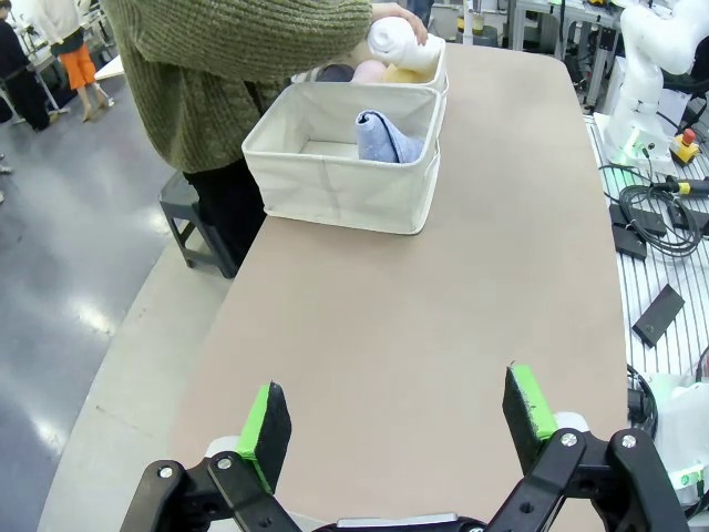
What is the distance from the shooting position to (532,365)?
480 mm

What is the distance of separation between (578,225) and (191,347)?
1.468 meters

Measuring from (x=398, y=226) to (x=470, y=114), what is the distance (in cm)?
37.7

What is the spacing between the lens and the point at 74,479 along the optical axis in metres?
1.203

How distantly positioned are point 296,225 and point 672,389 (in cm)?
73.4

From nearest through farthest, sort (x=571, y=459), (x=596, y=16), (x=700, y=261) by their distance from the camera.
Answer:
(x=571, y=459)
(x=700, y=261)
(x=596, y=16)

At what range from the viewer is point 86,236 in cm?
206.4

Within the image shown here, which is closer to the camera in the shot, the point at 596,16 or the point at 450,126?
the point at 450,126

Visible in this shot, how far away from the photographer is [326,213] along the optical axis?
63.2cm

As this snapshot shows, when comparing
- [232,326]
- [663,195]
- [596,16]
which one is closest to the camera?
[232,326]

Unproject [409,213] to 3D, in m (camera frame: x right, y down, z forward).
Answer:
(0.084, -0.083, 0.582)

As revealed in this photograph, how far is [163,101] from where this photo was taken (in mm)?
622

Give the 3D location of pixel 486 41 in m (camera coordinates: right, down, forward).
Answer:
(0.882, -1.497, 2.240)

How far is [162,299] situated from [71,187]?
5.093 feet

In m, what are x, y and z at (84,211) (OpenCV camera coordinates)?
(-1.753, -0.385, 2.208)

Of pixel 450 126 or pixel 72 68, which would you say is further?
pixel 72 68

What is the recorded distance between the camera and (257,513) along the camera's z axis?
0.241ft

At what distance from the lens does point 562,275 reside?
0.550 m

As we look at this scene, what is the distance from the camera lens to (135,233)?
2.006m

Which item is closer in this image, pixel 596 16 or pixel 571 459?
pixel 571 459

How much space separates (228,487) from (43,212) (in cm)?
318.2

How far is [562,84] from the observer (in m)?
0.865

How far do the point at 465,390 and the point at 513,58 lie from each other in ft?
3.082
